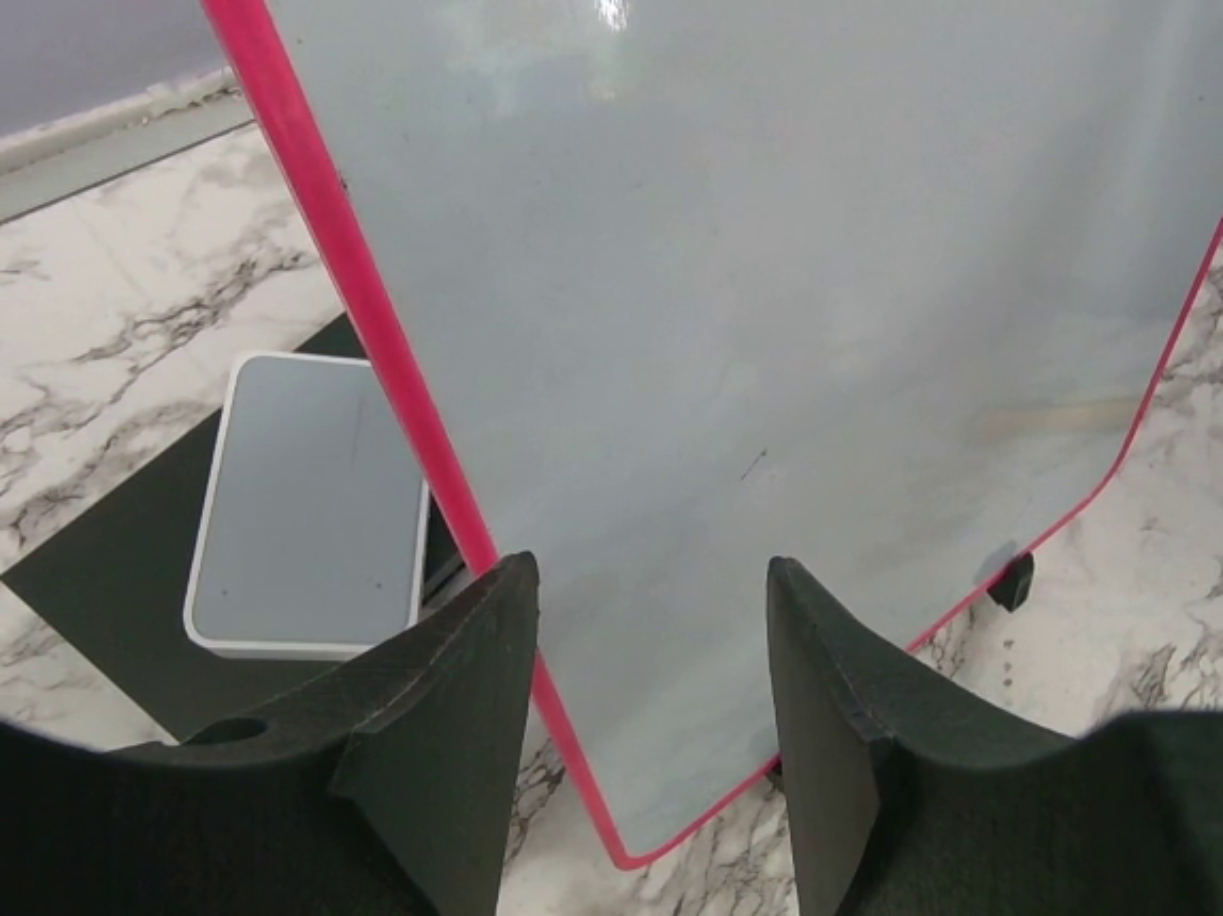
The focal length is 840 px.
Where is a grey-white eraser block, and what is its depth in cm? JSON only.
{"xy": [310, 503], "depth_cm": 27.6}
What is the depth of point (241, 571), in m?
0.263
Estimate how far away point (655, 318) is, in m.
0.158
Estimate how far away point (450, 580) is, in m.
0.339
